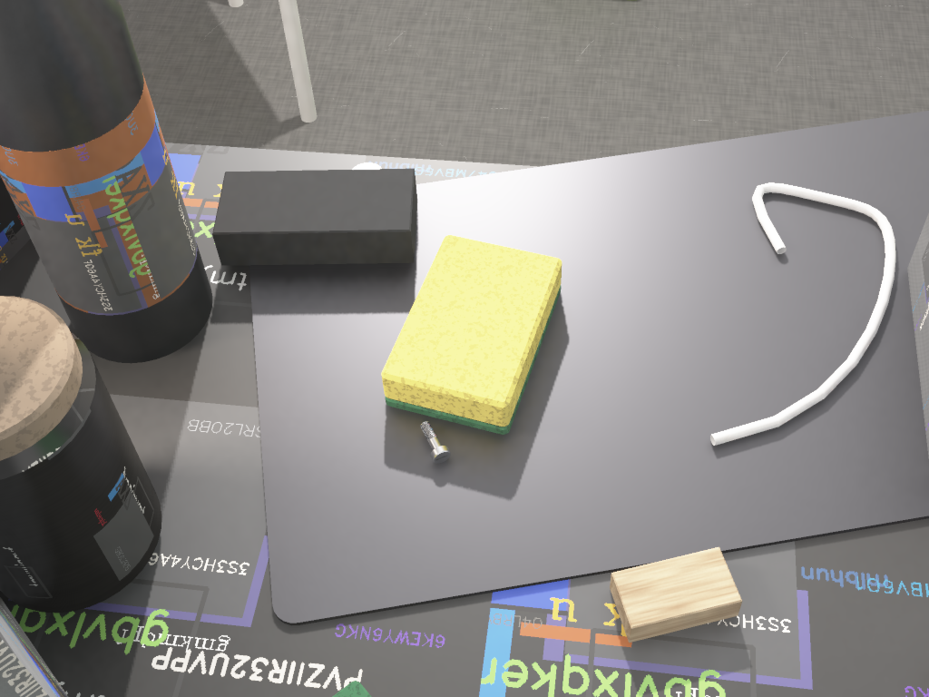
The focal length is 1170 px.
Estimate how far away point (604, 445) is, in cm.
57.7
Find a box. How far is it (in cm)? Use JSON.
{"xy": [317, 217], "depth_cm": 64.4}
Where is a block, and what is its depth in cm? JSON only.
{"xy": [675, 594], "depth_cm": 51.2}
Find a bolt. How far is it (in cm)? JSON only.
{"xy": [436, 447], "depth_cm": 56.8}
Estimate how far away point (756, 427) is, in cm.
57.3
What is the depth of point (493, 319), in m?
0.59
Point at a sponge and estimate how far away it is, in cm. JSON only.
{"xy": [474, 334], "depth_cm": 58.9}
